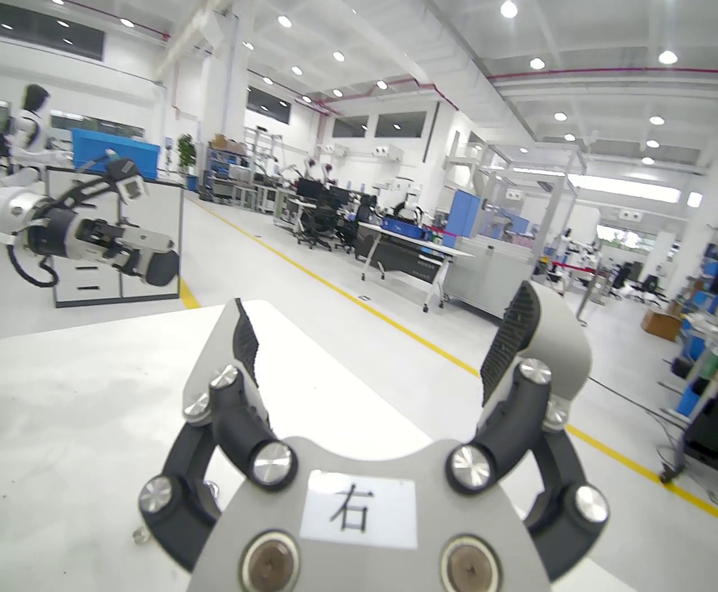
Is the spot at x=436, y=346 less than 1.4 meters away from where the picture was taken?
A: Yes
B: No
B
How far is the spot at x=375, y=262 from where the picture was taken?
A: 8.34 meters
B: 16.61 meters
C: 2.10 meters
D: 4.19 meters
D
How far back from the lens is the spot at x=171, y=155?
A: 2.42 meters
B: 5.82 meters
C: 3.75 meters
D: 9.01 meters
B
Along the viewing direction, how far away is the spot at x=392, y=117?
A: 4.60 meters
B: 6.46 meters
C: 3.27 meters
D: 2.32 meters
B
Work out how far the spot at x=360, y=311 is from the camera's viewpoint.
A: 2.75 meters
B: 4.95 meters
A
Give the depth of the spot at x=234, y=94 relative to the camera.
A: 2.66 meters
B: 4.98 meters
B
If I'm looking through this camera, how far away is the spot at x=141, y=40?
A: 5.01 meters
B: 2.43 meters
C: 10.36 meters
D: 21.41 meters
A
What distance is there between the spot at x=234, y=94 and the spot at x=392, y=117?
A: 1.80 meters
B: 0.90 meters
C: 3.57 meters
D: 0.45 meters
C
